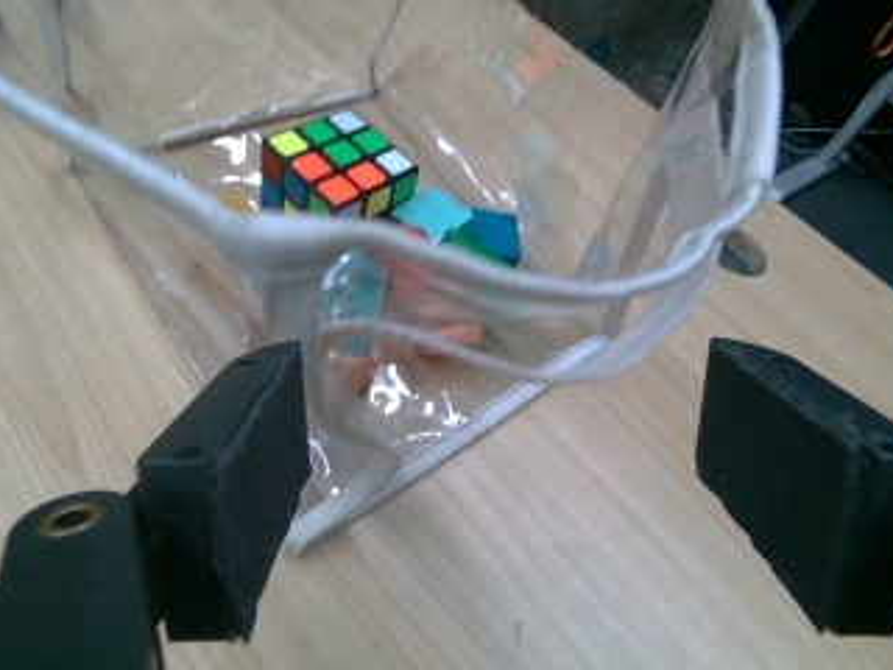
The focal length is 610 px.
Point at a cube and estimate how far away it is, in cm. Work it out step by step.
Position in the image: (339, 174)
Endpoints: (262, 158), (416, 167)
Size in pixels = √((416 - 262)² + (167 - 158)²) = 154 px
Physical size ≈ 7.3 cm
Distance from the camera = focal length × physical size / size in pixels = 610 × 7.3 / 154 = 28.9 cm
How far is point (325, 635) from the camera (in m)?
0.23
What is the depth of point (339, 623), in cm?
22.8
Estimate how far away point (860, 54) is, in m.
1.72
